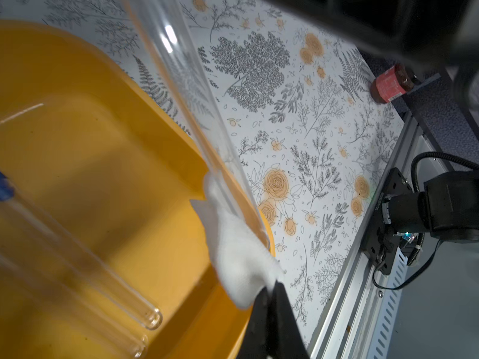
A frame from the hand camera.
Does the red-labelled jar at 397,80 measure less than 2.3cm from side to side? (Y/N)
N
Which object has the greater depth, the yellow tray at 72,131 or the red-labelled jar at 397,80?
the red-labelled jar
